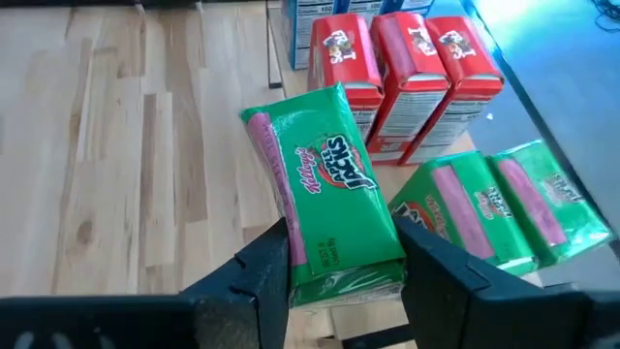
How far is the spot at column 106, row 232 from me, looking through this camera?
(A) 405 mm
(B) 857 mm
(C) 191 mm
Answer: (A) 405 mm
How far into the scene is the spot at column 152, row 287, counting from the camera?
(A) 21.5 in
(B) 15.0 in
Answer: (B) 15.0 in
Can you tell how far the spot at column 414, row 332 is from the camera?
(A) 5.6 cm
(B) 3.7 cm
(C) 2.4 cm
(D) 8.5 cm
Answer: (D) 8.5 cm
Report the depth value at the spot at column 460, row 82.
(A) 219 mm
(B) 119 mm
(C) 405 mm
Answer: (A) 219 mm
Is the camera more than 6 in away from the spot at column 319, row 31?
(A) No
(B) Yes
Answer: (B) Yes
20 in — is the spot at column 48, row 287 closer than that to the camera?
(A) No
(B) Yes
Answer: (B) Yes
